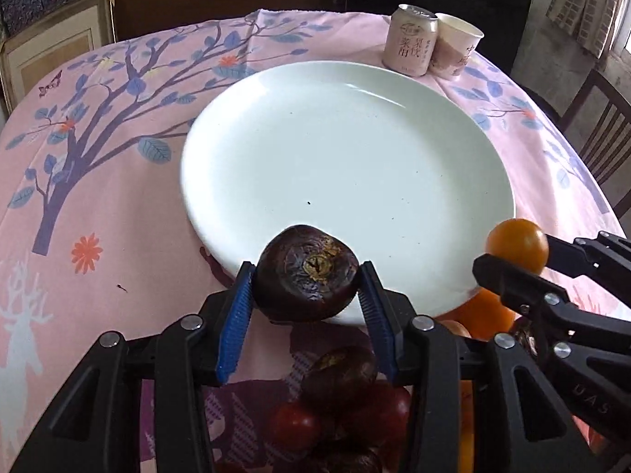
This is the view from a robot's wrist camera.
How much jaw opening does the dark brown fruit located at (306, 271) require?
(A) 186 millimeters (B) 88 millimeters (C) 20 millimeters (D) 42 millimeters
D

Is the paper cup nearer to the camera than the white oval plate, or the other way round?
(A) the white oval plate (B) the paper cup
A

I'm trying to tell which is farther from the camera, the dark brown fruit located at (306, 271) or the pink cloth.
(A) the pink cloth (B) the dark brown fruit
A

